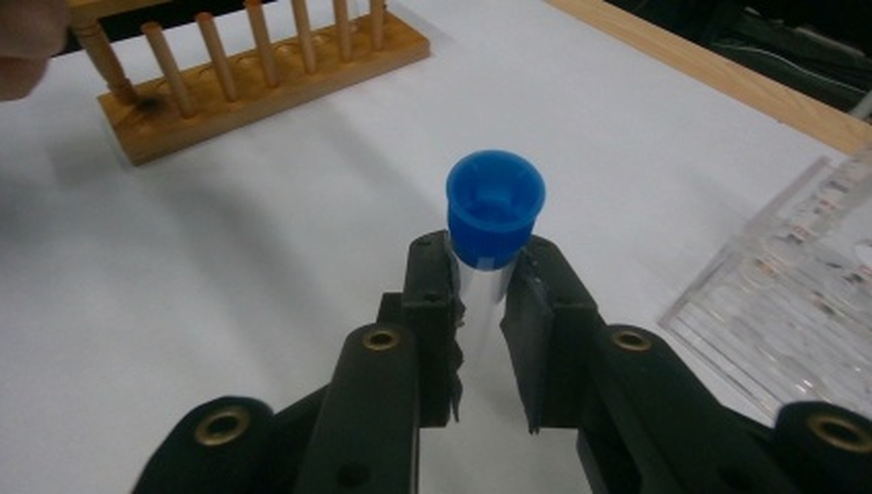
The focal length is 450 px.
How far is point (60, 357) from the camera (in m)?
0.209
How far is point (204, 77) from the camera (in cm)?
32.7
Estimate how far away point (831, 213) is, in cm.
18.4
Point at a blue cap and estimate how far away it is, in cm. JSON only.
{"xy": [494, 188], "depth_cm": 7.0}
